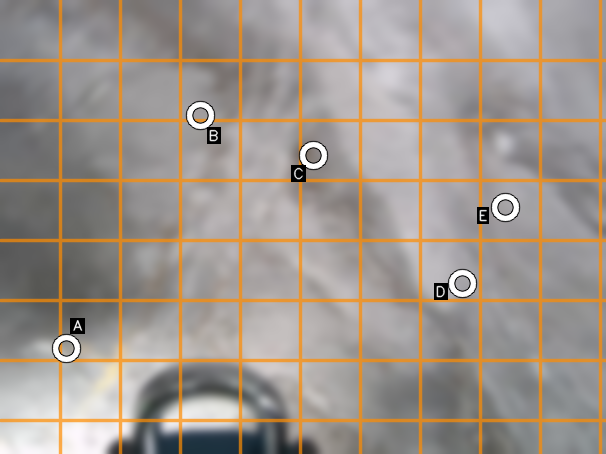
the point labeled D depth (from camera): 30.2 cm
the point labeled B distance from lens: 17.0 cm
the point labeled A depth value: 13.1 cm
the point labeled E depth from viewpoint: 33.8 cm
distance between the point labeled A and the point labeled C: 14.6 cm
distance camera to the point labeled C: 21.2 cm
